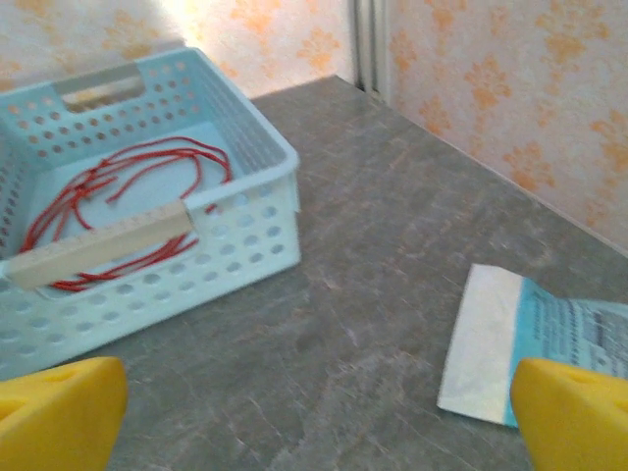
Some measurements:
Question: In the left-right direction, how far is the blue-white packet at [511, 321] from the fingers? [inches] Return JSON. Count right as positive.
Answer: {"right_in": 3.8}

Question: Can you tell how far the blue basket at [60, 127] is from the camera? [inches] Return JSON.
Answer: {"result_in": 15.2}

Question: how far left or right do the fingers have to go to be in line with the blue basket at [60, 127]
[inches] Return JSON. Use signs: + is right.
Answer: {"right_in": -10.4}

